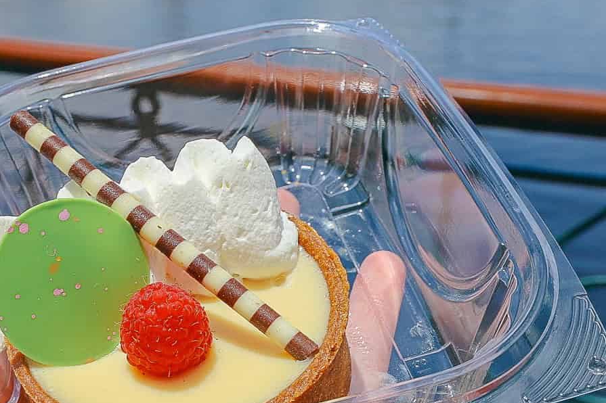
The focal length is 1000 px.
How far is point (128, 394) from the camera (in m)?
0.215
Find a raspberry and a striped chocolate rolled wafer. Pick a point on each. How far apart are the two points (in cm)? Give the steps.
Raspberry: pixel (164, 330), depth ≈ 20.6 cm
Striped chocolate rolled wafer: pixel (164, 237), depth ≈ 22.3 cm
Difference across the image ≈ 2.0 cm
Depth difference = 22.3 - 20.6 = 1.7 cm
Distance = √(difference across the image² + depth difference²) = √(2.0² + 1.7²) = 2.6 cm
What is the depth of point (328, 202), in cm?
27.5
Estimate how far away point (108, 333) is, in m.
0.226
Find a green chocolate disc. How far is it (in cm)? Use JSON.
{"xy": [66, 280], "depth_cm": 21.8}
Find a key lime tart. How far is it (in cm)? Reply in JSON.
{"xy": [155, 297], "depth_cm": 20.9}
